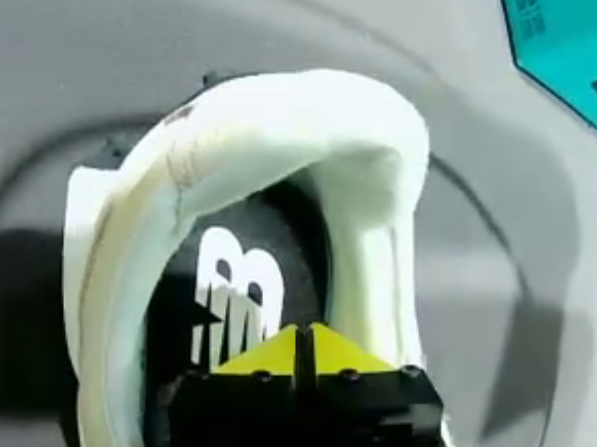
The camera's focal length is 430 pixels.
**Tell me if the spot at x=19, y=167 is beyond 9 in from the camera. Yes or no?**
No.

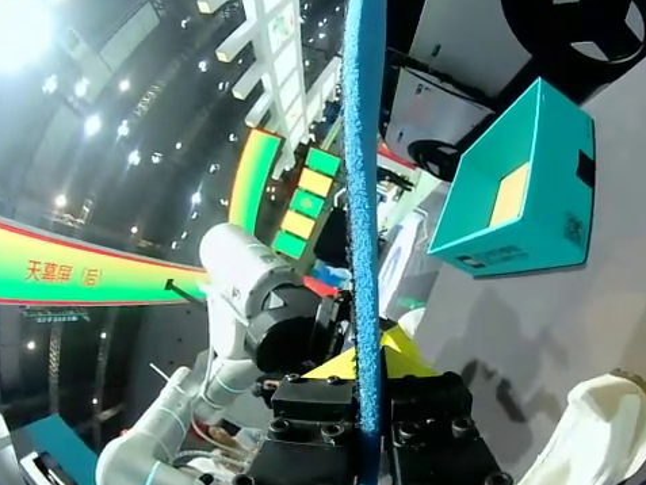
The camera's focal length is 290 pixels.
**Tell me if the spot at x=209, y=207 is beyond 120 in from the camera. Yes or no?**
Yes.

